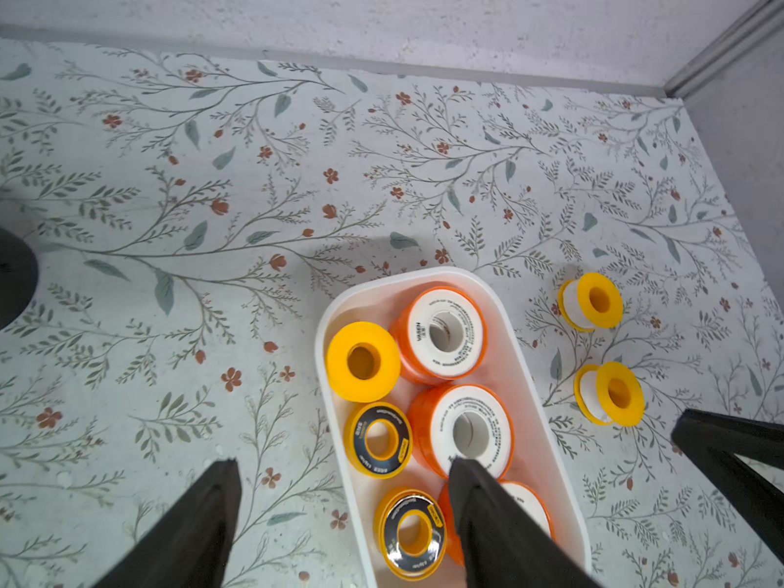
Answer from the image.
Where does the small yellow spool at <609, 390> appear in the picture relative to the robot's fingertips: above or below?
Above.
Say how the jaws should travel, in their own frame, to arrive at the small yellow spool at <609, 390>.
Right: 0.265 m, down: 0.151 m, forward: 0.197 m.
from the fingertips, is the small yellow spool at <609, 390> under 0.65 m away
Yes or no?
Yes.
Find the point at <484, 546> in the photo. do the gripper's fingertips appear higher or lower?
Higher.
